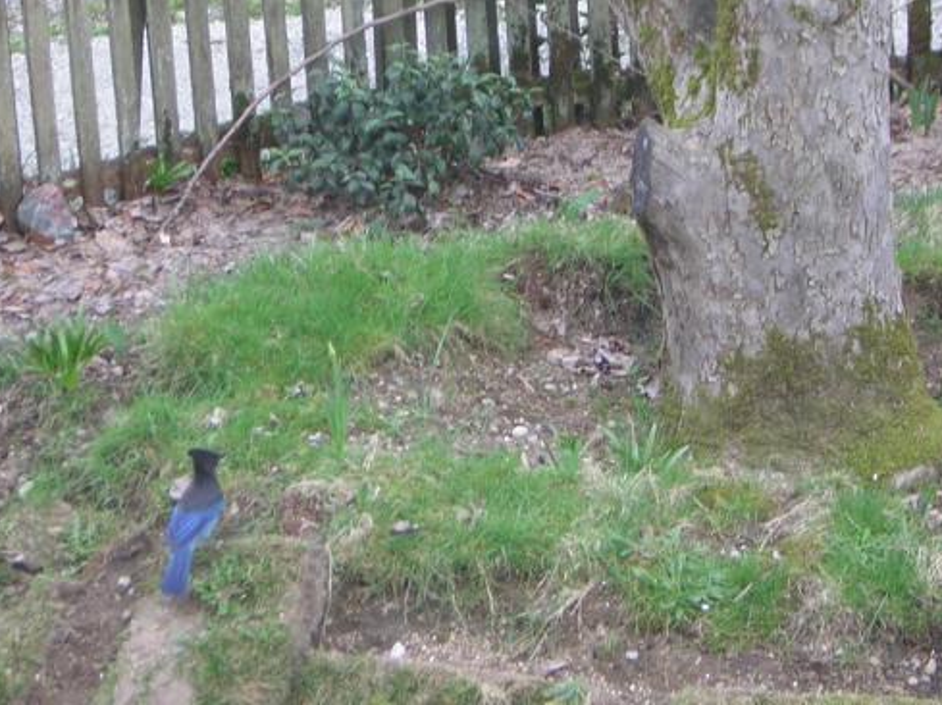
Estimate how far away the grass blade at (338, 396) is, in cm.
740.0
